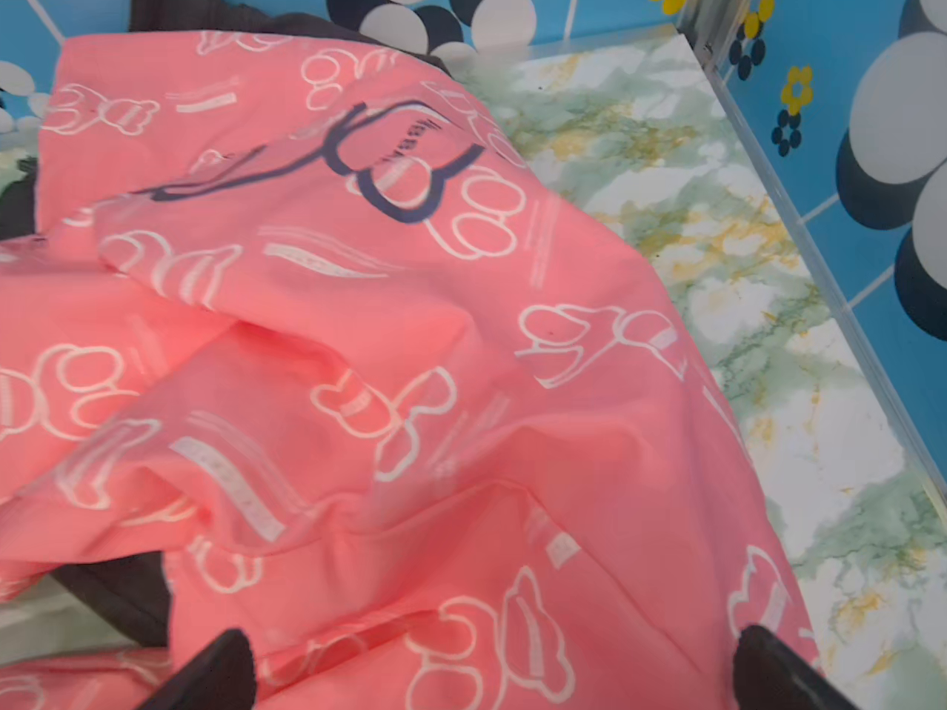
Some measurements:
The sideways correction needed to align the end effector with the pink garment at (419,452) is 2 cm to the left.
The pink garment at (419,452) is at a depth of 14 cm.
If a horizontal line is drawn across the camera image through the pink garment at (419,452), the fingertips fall below it.
